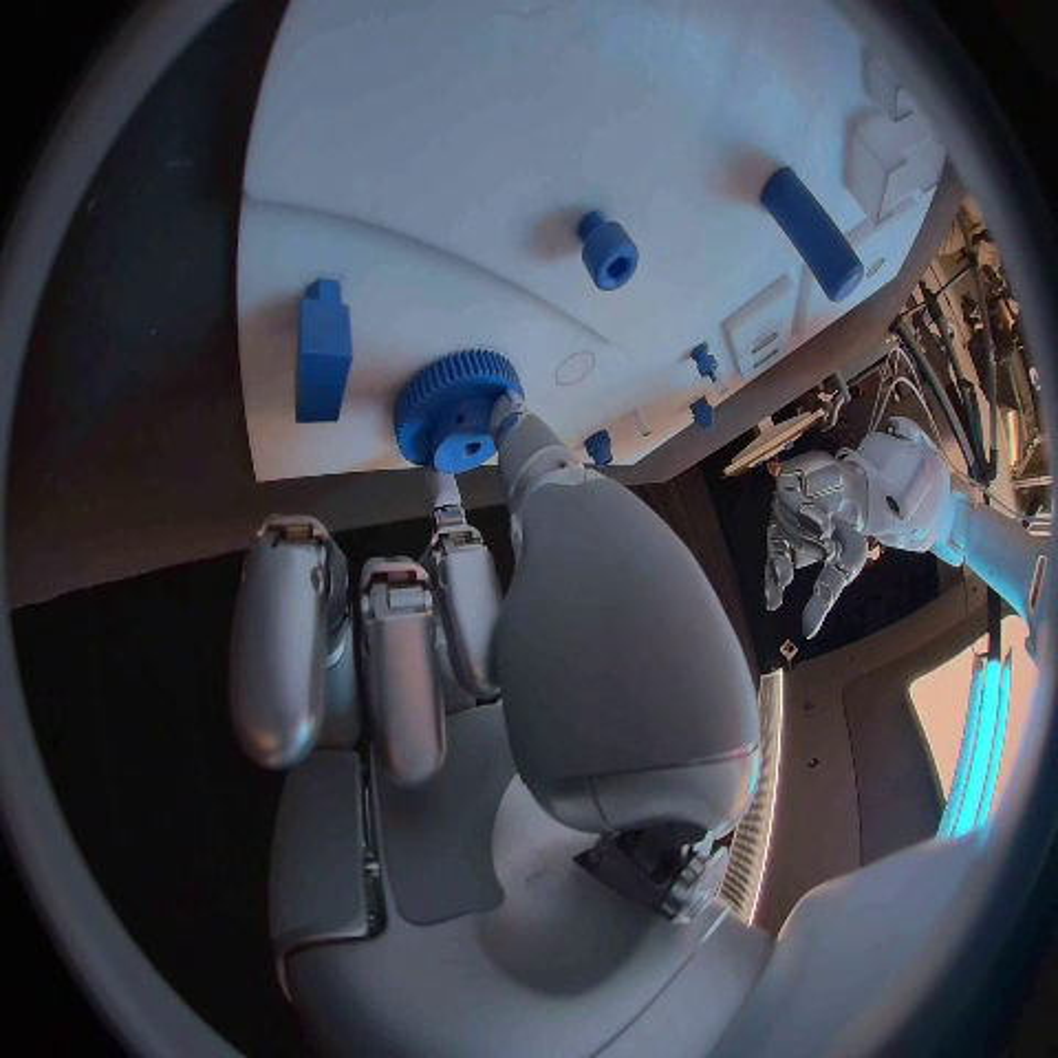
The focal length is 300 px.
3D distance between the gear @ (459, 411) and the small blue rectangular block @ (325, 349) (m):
0.061
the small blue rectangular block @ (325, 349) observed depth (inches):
2.1
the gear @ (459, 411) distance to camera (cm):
11.0
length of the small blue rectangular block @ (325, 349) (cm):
3.1
